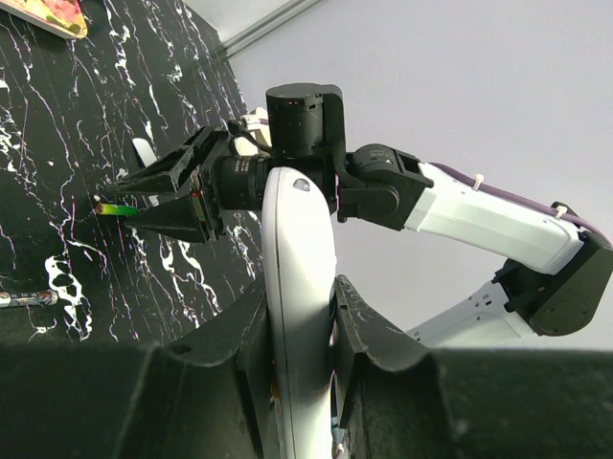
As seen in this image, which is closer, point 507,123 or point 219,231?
point 219,231

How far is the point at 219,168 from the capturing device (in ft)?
1.204

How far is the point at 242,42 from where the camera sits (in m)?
0.917

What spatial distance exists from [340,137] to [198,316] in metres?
0.260

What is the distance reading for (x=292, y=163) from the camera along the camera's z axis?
358 mm

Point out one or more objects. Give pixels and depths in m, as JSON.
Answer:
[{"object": "remote", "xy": [298, 288], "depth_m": 0.099}]

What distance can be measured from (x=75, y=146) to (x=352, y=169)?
0.273 meters

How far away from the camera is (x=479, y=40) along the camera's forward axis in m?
0.770

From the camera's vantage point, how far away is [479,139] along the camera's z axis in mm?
781

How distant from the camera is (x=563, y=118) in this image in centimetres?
73.2

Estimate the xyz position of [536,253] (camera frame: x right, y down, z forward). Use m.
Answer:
(0.239, 0.022, 0.386)

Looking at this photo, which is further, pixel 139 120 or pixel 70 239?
pixel 139 120

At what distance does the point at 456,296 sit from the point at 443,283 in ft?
0.126

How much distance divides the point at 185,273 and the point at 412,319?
0.574m

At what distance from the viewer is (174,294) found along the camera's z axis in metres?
0.412

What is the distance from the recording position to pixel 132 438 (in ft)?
0.101

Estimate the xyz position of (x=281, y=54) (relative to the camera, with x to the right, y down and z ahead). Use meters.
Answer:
(-0.065, -0.432, 0.901)

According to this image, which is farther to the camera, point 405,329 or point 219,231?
point 405,329
